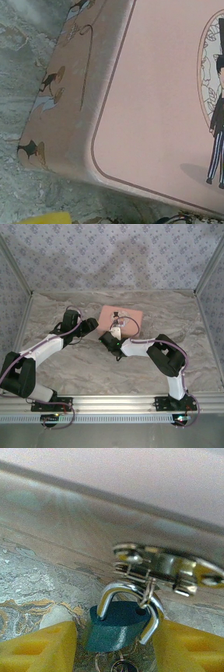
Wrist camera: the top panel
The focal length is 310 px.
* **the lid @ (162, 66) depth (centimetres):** 17.3
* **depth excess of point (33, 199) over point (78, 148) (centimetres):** 7.0
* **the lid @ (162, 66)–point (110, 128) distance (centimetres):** 5.2
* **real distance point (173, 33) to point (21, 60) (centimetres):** 10.3
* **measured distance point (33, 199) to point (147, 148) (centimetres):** 9.5
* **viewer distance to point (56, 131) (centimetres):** 16.7
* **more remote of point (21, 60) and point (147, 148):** point (21, 60)
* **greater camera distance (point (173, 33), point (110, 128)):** point (173, 33)
